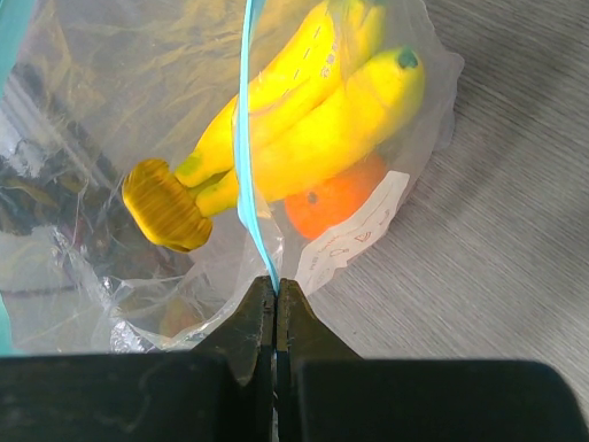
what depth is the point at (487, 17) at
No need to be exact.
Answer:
Approx. 29 centimetres.
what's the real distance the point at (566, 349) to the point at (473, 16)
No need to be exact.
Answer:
Approx. 22 centimetres.
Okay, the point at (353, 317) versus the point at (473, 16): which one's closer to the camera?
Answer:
The point at (473, 16).
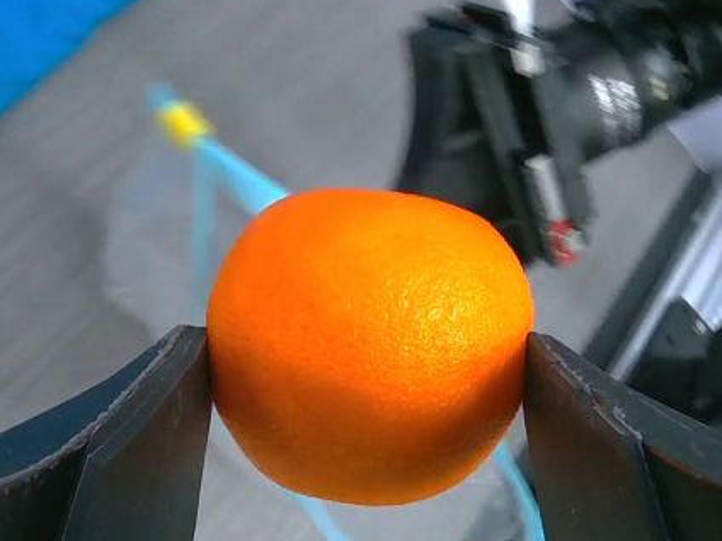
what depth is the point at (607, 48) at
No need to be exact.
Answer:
Approx. 25 centimetres.
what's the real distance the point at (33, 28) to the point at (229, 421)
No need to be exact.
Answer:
Approx. 41 centimetres.
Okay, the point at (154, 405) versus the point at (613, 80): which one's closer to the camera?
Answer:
The point at (154, 405).
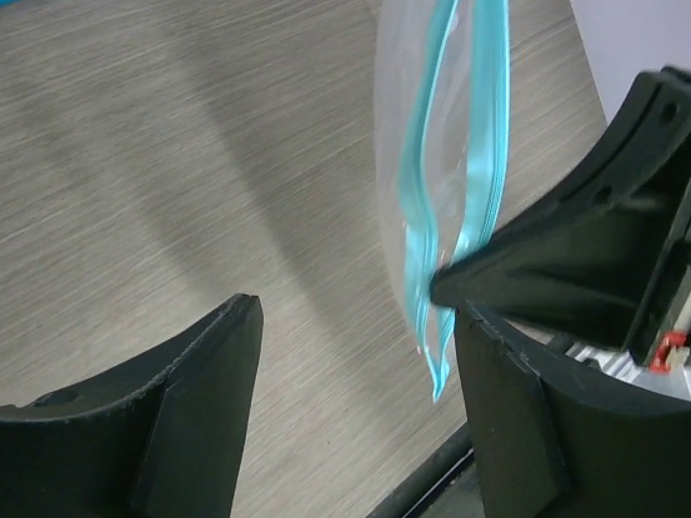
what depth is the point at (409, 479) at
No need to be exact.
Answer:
Approx. 45 centimetres.
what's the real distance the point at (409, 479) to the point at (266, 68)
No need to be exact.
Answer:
Approx. 37 centimetres.
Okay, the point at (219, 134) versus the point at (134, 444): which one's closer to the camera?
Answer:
The point at (134, 444).
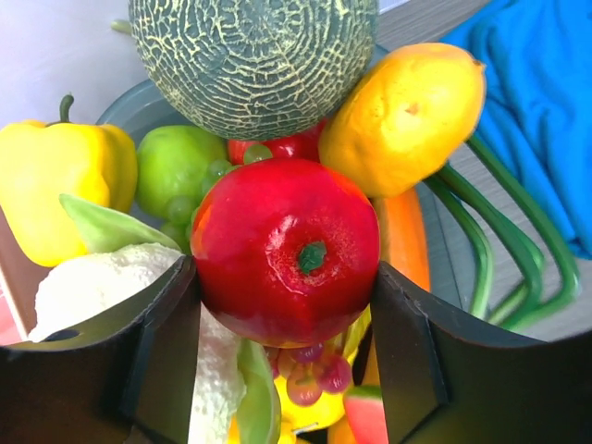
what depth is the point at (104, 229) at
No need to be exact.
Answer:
Approx. 18 centimetres.
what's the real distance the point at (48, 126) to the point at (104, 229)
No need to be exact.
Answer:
Approx. 8 centimetres.
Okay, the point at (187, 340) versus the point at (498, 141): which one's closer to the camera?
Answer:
The point at (187, 340).
